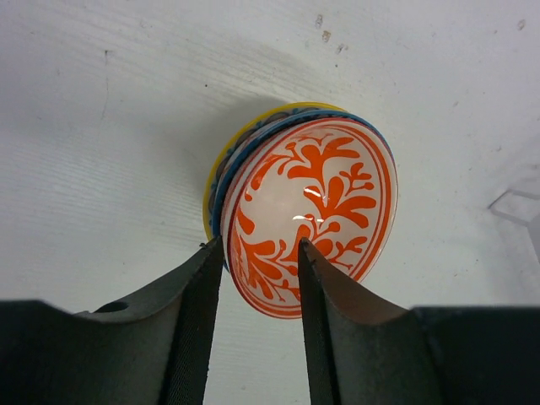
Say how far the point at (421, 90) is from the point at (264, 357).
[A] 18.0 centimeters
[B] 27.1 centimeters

[B] 27.1 centimeters

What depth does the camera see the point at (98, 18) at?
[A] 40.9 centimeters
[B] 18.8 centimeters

[B] 18.8 centimeters

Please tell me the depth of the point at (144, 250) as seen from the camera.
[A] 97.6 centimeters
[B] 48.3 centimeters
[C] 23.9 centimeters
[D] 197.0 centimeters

[C] 23.9 centimeters

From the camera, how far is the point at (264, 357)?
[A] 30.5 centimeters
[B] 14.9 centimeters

[A] 30.5 centimeters

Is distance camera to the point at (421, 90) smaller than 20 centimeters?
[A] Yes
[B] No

[B] No

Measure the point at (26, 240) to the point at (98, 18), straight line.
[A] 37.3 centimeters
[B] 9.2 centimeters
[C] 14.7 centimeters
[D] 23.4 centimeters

[C] 14.7 centimeters

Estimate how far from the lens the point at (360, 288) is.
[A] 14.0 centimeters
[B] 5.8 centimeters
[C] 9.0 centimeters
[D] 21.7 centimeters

[C] 9.0 centimeters

